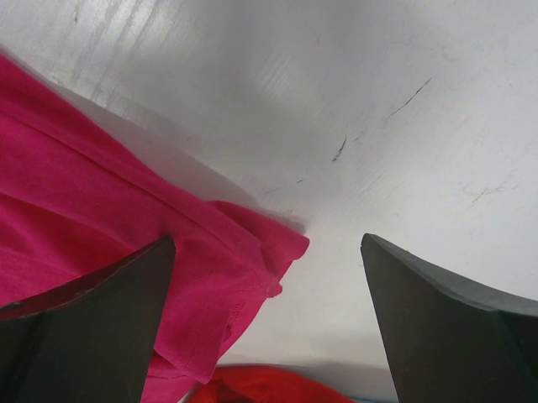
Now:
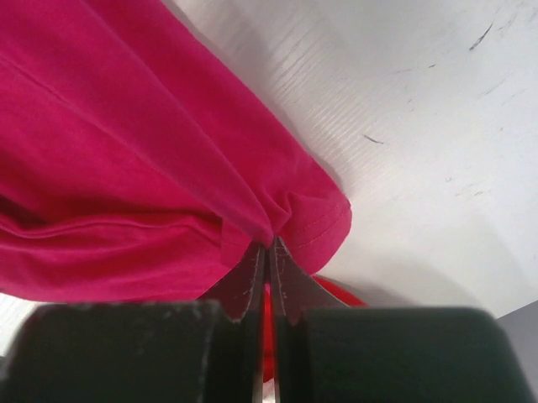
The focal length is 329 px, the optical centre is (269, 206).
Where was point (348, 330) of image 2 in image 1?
on the gripper
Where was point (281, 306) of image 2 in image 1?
on the gripper
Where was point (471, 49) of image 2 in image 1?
[334, 160]
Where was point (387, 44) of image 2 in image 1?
[246, 174]
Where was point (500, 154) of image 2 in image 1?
[406, 234]
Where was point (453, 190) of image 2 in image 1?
hidden
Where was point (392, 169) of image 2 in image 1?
[297, 267]
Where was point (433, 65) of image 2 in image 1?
[301, 180]
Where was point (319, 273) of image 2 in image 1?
[261, 362]
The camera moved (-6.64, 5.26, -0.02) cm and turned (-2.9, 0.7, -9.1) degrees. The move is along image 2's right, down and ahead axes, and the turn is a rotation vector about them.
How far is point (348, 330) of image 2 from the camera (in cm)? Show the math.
Match in image 1: it moves with the camera, so can't triangulate
Estimated depth ≈ 3.1 cm
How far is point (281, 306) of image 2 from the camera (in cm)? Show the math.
Match in image 1: it moves with the camera, so can't triangulate
Estimated depth ≈ 7.5 cm
